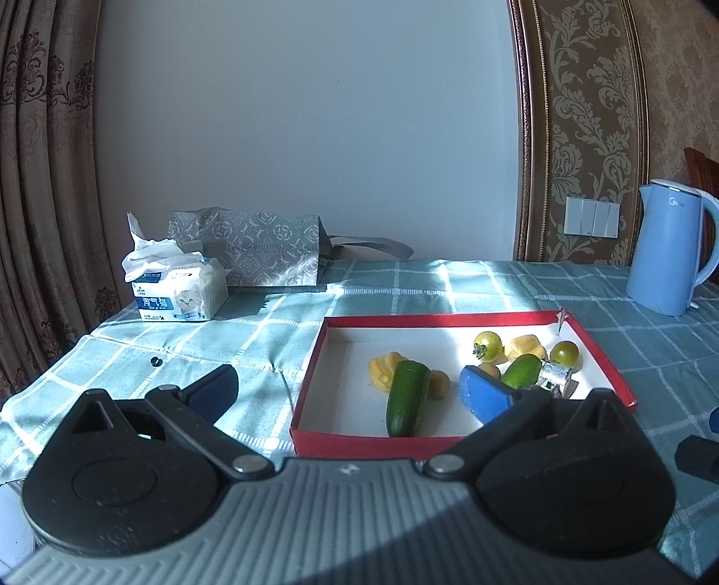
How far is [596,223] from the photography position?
2.102ft

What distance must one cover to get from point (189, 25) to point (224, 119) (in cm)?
34.0

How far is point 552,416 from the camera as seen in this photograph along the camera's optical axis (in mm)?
80

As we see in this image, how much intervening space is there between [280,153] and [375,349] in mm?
603

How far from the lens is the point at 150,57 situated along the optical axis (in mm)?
695

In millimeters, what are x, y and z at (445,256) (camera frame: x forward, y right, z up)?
(809, 240, 71)

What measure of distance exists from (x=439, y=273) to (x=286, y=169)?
45.8 cm

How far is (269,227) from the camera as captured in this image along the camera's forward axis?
53.7cm

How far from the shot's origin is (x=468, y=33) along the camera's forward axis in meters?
0.588

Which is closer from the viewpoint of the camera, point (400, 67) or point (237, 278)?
point (237, 278)

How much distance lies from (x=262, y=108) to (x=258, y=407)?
0.724m

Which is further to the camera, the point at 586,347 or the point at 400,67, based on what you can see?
the point at 400,67

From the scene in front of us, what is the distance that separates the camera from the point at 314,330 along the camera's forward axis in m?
0.428

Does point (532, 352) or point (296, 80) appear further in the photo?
point (296, 80)

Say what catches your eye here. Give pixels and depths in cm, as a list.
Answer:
- tissue pack [180, 292]: 43.7 cm
- dark cucumber [407, 403]: 25.7 cm
- grey patterned bag [252, 252]: 54.9 cm
- red-rimmed white box [373, 443]: 22.4 cm

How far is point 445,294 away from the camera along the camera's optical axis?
516 millimetres

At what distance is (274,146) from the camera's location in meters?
0.774

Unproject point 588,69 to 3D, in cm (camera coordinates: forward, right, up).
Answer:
(51.1, 56.6, 50.7)
